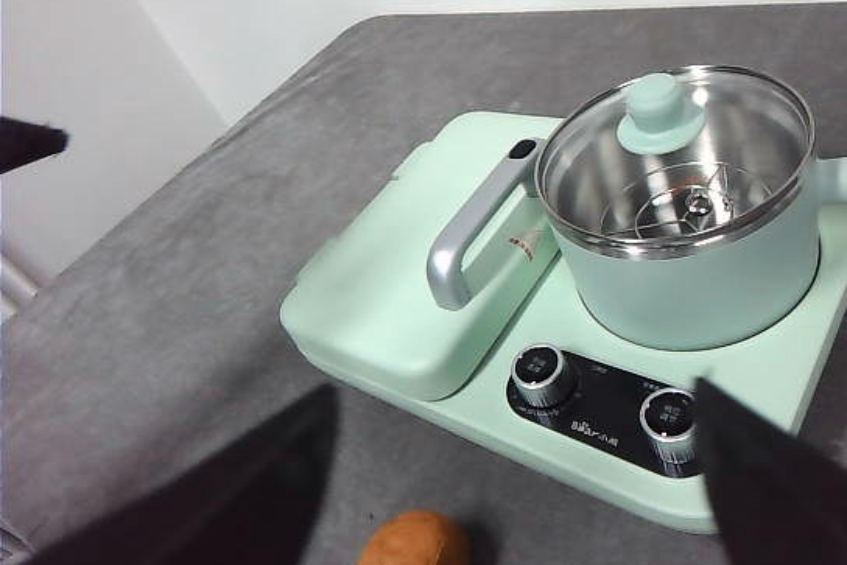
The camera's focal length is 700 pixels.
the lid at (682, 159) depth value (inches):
15.3
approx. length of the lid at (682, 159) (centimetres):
15.0
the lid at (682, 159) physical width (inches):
3.9
